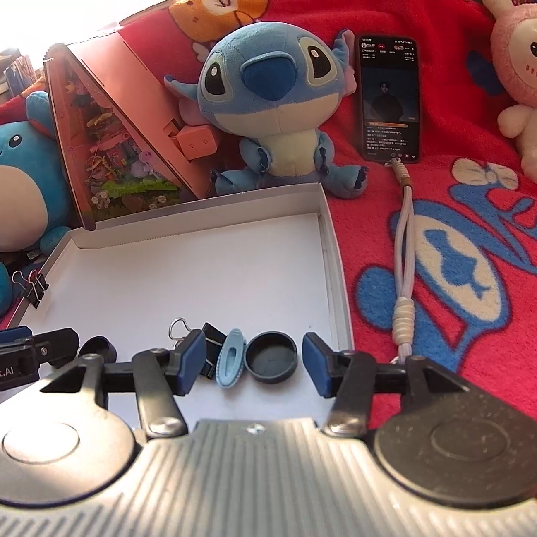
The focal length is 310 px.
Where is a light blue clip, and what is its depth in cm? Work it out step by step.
Location: (231, 356)
Endpoints: (218, 356), (243, 360)
Size in pixels = sqrt((243 - 218)^2 + (360 - 356)^2) = 25 px
Actual size ≈ 1.7 cm
Distance = focal length * actual size / size in pixels = 310 * 1.7 / 25 = 21.1 cm
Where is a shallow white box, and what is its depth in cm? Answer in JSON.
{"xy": [335, 263], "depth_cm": 21.0}
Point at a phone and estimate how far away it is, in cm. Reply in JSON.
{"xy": [391, 98], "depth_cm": 31.3}
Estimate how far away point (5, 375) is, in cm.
11.5
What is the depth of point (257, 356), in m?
0.194
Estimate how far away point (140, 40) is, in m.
0.302
